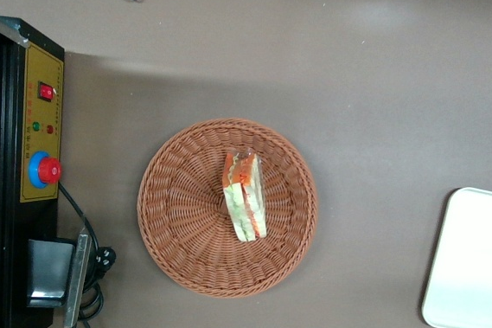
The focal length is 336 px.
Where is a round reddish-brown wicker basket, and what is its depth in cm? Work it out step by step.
Pixel: (175, 205)
Endpoints: (137, 208), (316, 208)
Span in pixels = 316 - 137 = 179 px
True span ≈ 29.2 cm
Depth = focal length × true span / span in pixels = 336 × 29.2 / 179 = 54.8 cm
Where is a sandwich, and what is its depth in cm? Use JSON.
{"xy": [243, 196], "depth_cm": 48.4}
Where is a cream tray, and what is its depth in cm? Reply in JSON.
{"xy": [481, 266], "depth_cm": 61.1}
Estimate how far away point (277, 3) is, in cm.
57.4
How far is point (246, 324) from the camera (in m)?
0.612
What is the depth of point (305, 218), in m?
0.555
